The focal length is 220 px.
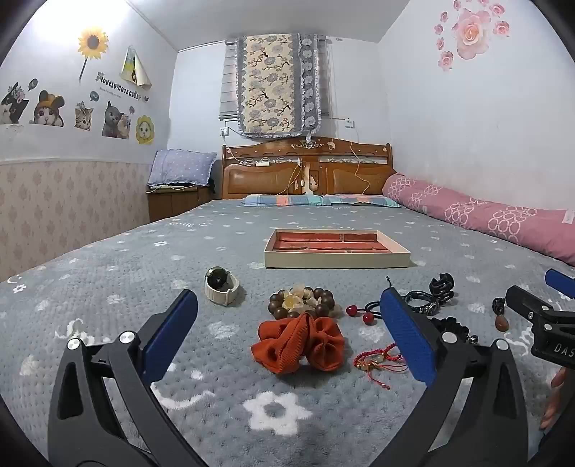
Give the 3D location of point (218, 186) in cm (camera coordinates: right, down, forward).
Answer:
(-70.5, -42.9, 217.5)

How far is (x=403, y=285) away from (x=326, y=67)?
2510mm

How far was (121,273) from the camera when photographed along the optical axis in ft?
1.186

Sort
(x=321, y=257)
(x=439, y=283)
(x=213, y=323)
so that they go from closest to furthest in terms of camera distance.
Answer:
(x=213, y=323) < (x=439, y=283) < (x=321, y=257)

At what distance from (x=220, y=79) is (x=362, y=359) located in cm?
275.1

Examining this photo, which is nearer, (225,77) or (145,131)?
(145,131)

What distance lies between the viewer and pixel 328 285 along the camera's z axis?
383 mm

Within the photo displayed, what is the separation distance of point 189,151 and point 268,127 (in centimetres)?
84.9

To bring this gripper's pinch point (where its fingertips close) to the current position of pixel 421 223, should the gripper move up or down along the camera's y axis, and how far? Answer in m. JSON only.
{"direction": "up", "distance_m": 0.062}

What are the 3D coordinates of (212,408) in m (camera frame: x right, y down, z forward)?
(-0.060, 0.144, 0.127)

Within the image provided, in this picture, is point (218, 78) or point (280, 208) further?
point (218, 78)

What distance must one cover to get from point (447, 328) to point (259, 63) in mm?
2649

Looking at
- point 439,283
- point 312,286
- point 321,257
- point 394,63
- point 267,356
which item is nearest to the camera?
point 267,356

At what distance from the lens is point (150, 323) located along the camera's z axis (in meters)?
0.072

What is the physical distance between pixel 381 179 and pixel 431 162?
618mm

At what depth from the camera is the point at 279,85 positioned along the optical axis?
1993 millimetres

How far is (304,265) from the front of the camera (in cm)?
46.0

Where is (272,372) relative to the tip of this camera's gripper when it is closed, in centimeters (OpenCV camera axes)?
(-1.4, 10.3, 5.0)

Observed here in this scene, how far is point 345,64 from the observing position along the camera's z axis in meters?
1.967

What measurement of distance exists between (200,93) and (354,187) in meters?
2.010

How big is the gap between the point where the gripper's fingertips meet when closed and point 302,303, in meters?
0.165

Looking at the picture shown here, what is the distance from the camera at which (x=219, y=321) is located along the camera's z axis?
0.882 ft

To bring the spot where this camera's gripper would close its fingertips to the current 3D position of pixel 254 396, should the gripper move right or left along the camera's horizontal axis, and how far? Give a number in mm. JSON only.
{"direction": "left", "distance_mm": 28}

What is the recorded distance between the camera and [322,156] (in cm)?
216.8

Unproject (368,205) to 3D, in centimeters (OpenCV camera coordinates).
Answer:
(64.8, -19.1, 170.4)

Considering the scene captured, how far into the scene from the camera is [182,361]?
181 mm

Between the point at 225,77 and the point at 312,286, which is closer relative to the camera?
the point at 312,286
